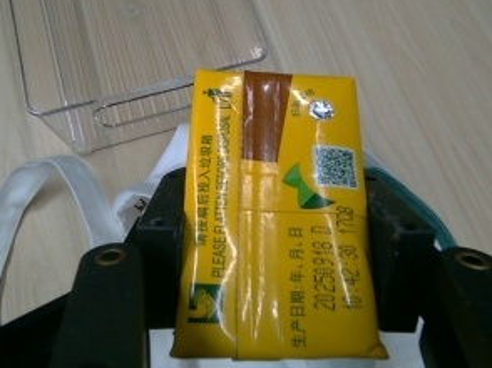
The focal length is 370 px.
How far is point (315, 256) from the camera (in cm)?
7.4
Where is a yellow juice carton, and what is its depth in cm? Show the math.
Position in the image: (278, 301)
Edges: (187, 213), (366, 219)
Span in the image = sqrt((366 - 187)^2 + (219 - 213)^2) = 179 px
Real span: about 3.8 cm
Distance from the camera = focal length * real span / span in the image = 370 * 3.8 / 179 = 7.9 cm
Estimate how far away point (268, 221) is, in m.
0.076
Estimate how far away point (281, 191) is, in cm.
7.7
